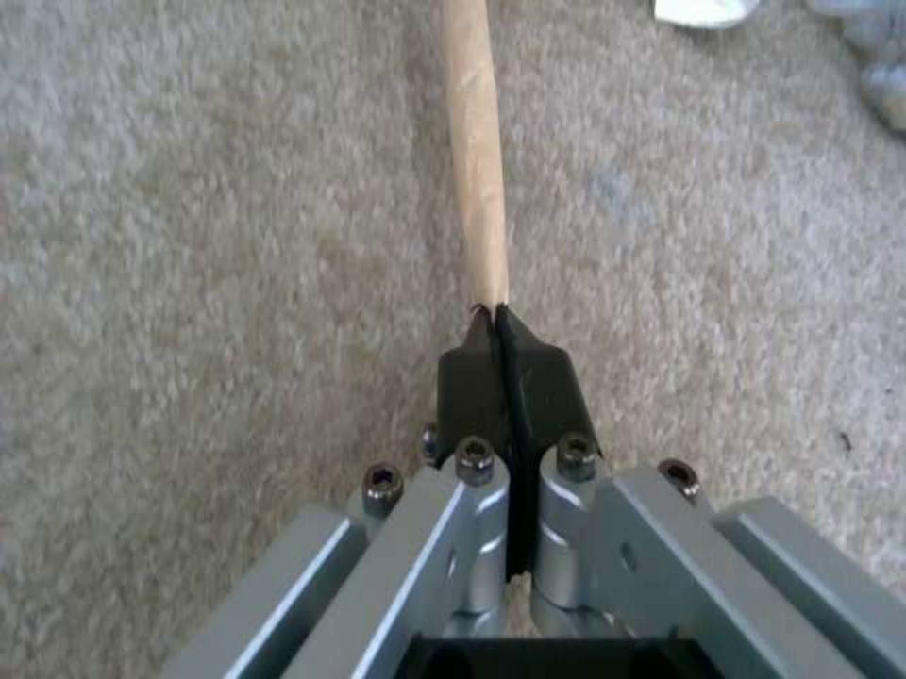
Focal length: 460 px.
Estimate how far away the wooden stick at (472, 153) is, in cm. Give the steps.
True size ≈ 1.7 cm
Endpoints: (452, 155), (502, 151)
Size in the image = √((502 - 452)² + (155 - 151)²) = 50 px
Distance = focal length · true size / size in the image = 460 · 1.7 / 50 = 15.6 cm
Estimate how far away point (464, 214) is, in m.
0.150
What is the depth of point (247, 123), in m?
0.154
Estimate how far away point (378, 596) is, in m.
0.063
